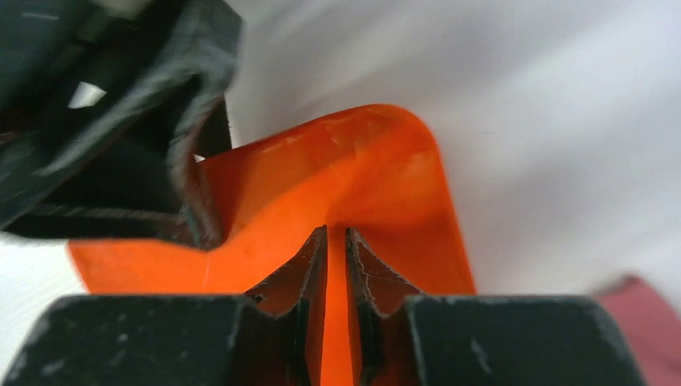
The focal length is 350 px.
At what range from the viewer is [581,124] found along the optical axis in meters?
0.19

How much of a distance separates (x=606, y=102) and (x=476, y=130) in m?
0.07

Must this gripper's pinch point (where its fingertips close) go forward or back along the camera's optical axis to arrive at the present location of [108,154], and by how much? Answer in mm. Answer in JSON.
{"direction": "back", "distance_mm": 52}

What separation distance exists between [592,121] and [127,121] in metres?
0.21

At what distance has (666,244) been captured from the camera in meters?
0.19

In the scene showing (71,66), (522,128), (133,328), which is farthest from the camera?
(522,128)

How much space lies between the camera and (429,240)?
14.9cm

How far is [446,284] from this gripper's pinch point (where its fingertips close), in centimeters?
5.4

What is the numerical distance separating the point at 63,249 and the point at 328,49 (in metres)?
0.23

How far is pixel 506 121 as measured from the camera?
19.1 centimetres

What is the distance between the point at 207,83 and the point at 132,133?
1.28 inches

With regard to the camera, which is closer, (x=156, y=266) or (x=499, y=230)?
(x=156, y=266)

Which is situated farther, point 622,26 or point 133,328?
point 622,26

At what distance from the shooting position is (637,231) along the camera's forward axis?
0.633ft

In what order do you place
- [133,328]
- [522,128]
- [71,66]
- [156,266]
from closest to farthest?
[133,328]
[71,66]
[156,266]
[522,128]

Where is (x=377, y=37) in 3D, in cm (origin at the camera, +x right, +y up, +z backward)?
(2.2, 8.6, -19.1)

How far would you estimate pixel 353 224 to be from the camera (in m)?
0.15

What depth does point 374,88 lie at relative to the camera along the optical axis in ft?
0.65

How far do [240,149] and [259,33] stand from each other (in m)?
0.09

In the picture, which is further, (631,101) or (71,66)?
(631,101)

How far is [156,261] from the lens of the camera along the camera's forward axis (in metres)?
0.17

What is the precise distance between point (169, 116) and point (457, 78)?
155 mm

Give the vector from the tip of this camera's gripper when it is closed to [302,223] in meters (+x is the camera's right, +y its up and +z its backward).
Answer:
(-0.015, 0.004, -0.006)

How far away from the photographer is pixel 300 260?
0.10 metres

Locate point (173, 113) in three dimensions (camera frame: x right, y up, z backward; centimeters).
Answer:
(-4.1, 2.0, -8.6)

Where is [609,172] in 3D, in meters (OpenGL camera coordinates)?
(0.149, 0.012, -0.189)

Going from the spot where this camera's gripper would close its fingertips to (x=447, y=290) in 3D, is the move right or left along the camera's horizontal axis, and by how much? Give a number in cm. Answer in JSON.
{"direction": "right", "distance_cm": 5.0}
